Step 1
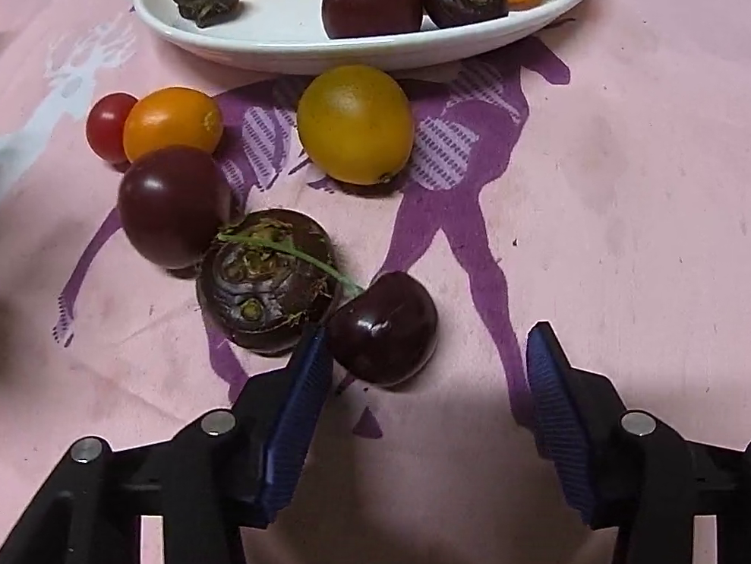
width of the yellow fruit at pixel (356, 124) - 3.8 cm
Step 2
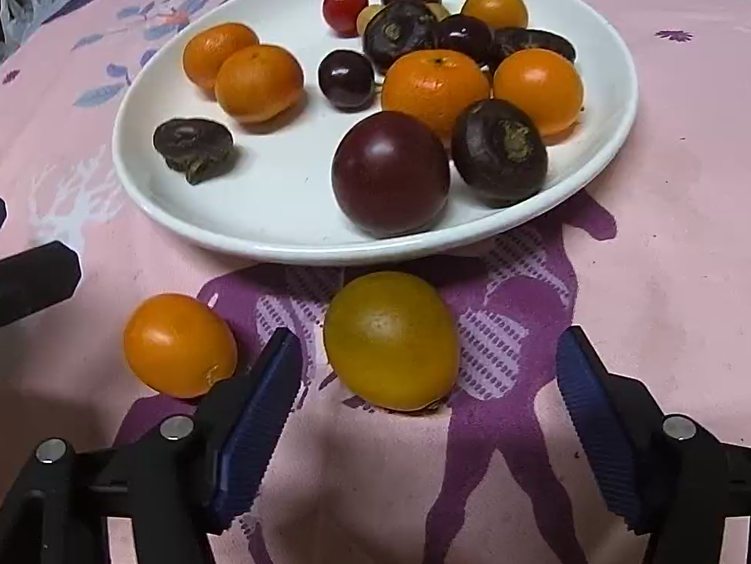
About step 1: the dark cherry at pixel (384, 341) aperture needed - 2.8 cm
